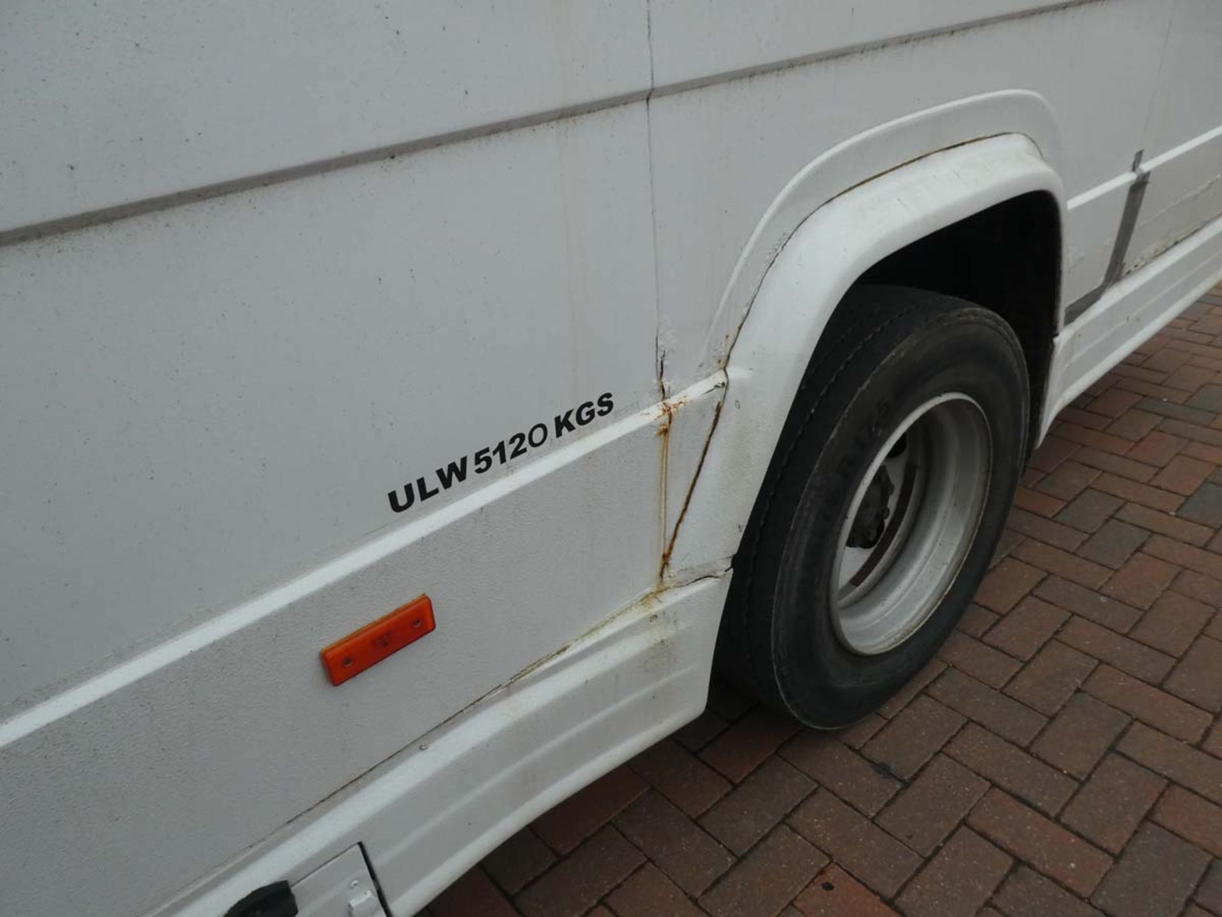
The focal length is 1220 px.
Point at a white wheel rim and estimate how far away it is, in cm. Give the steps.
Location: (912, 525)
Edge pixels: (855, 652), (965, 395)
Size in pixels = √((965 - 855)² + (652 - 395)²) = 280 px
Physical size ≈ 45.7 cm
Distance from the camera = focal length · physical size / size in pixels = 1220 · 45.7 / 280 = 199.1 cm
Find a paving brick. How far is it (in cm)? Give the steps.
Location: (1039, 841)
Edge pixels: (977, 805), (1101, 878)
Size in pixels = √((1101 - 977)² + (878 - 805)²) = 144 px
Physical size ≈ 20.5 cm
Distance from the camera = focal length · physical size / size in pixels = 1220 · 20.5 / 144 = 173.7 cm
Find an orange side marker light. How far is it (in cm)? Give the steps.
Location: (378, 640)
Edge pixels: (326, 670), (431, 608)
Size in pixels = √((431 - 326)² + (670 - 608)²) = 122 px
Physical size ≈ 12.4 cm
Distance from the camera = focal length · physical size / size in pixels = 1220 · 12.4 / 122 = 124.0 cm
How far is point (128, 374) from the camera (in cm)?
103.2
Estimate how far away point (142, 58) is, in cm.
97.7
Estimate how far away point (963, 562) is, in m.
2.00
